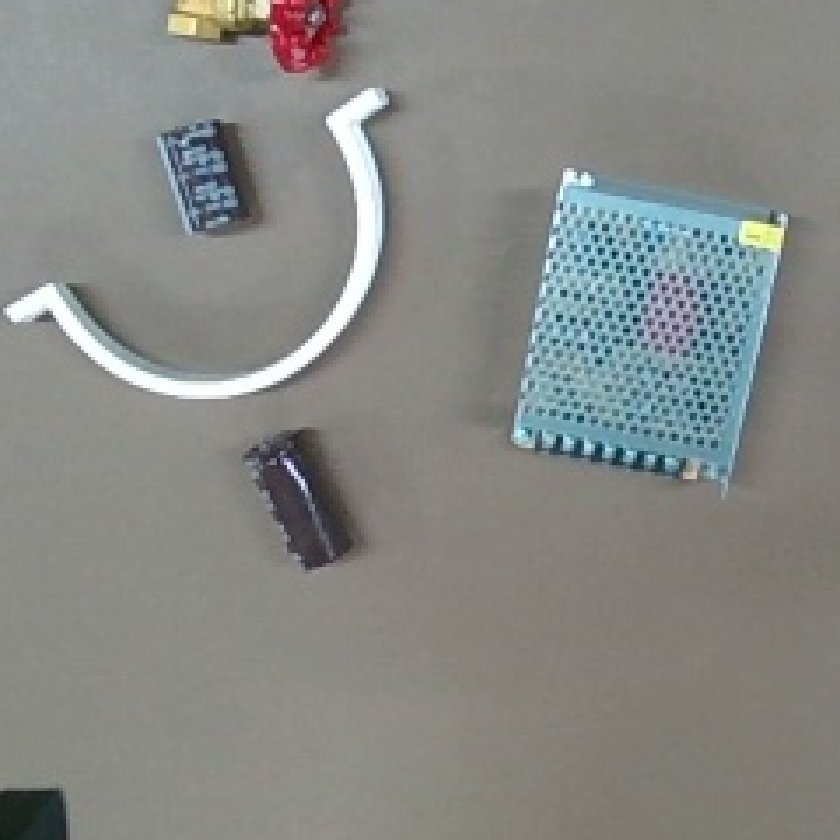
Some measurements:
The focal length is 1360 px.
the perforated metal box distance from lens (cm) = 59.2
the perforated metal box physical width (cm) = 10.0
